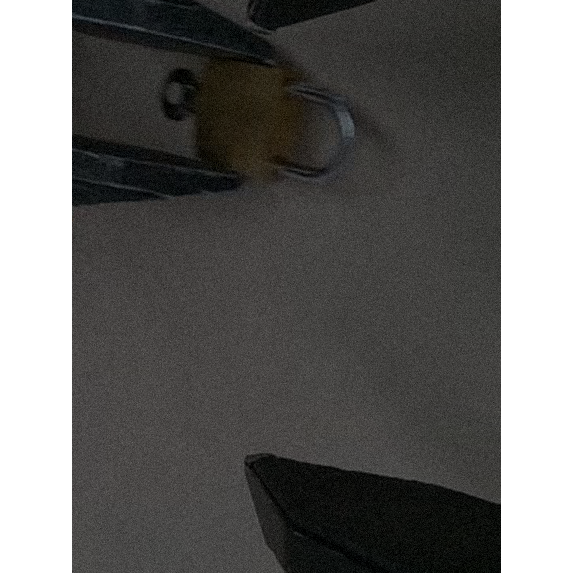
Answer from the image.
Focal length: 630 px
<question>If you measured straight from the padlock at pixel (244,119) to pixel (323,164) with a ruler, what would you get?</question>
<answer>2.1 cm</answer>
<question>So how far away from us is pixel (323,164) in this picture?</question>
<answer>14.7 cm</answer>
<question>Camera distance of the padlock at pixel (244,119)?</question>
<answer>14.6 cm</answer>
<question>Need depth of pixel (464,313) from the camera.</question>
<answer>13.2 cm</answer>
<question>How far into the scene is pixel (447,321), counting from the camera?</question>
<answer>13.4 cm</answer>
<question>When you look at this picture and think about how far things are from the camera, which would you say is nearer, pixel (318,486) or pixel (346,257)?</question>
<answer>pixel (318,486)</answer>
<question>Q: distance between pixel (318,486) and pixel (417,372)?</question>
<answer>5.6 cm</answer>
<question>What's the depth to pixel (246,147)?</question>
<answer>14.7 cm</answer>
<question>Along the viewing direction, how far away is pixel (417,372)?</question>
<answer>13.8 cm</answer>
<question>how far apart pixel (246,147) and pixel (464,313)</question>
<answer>6.1 cm</answer>
